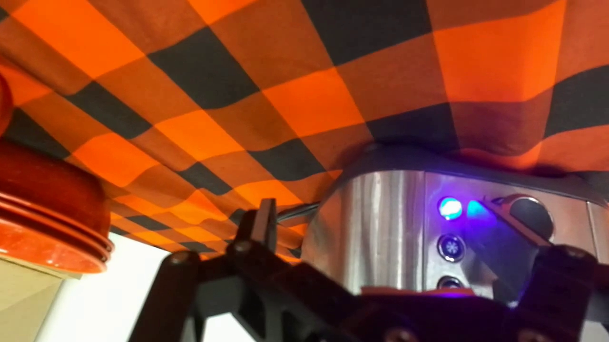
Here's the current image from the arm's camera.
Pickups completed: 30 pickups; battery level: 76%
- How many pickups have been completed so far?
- 30 pickups have been completed so far.
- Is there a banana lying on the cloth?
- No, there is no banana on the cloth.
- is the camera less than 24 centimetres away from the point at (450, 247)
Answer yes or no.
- Yes.
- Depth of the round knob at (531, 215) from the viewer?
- 15.7 centimetres.
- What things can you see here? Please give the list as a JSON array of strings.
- ["checkered cloth", "metal appliance with buttons", "glossy orange-red container", "black gripper"]
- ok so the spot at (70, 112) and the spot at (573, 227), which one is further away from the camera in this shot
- The spot at (70, 112).
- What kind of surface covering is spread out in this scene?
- It is an orange and black checkered cloth.
